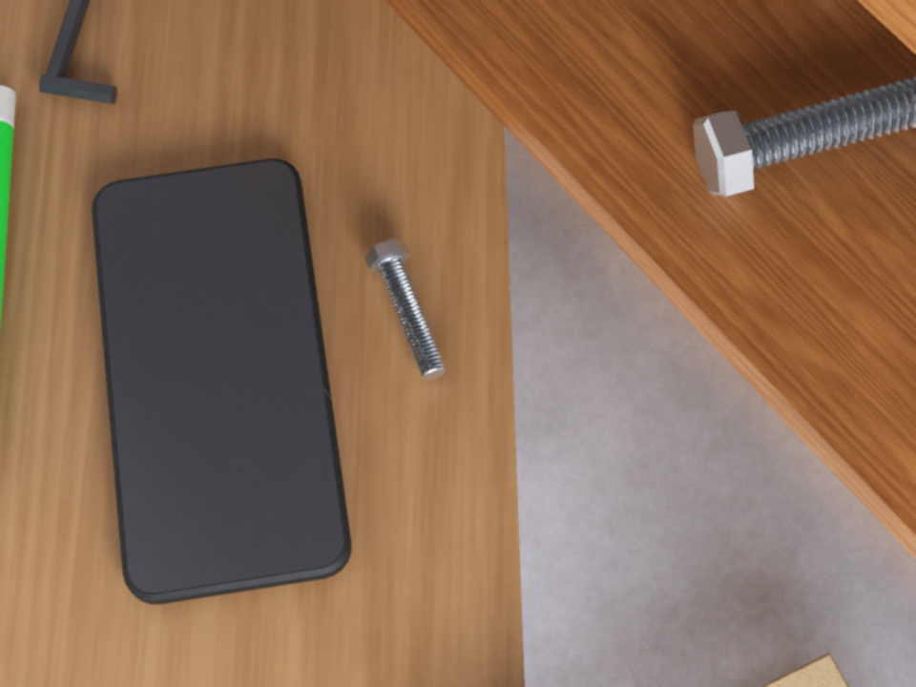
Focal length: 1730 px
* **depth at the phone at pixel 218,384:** 0.538 m.
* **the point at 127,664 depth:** 0.513 m.
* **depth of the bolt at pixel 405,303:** 0.546 m.
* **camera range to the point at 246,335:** 0.544 m.
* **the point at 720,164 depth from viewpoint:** 0.533 m.
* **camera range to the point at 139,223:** 0.559 m.
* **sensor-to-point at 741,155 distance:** 0.532 m.
